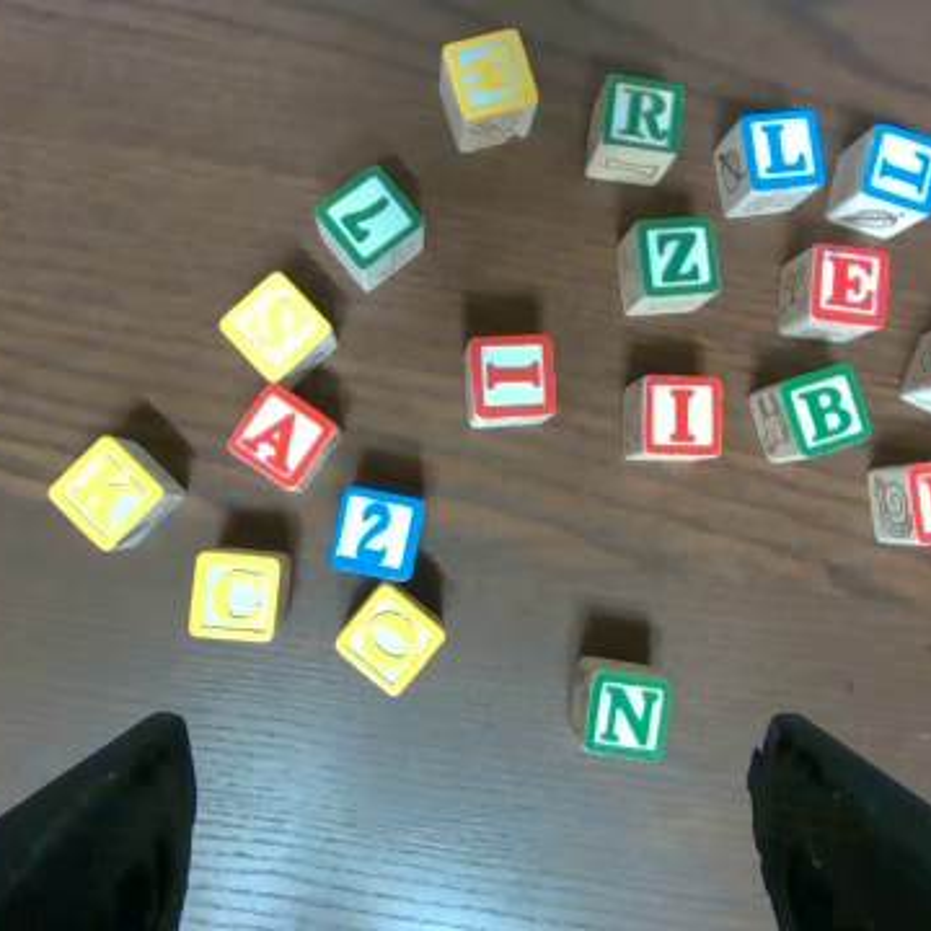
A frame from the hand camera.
From the viewpoint of someone facing the lens, which side is the block located at column 117, row 492 on when compared to the yellow cube located at column 389, row 642, right or left? Answer: right
Between the claim that the block located at column 117, row 492 is further left than the yellow cube located at column 389, row 642 and the claim that the yellow cube located at column 389, row 642 is further left than the block located at column 117, row 492, which is mistaken, the first claim or the second claim? Answer: the second claim
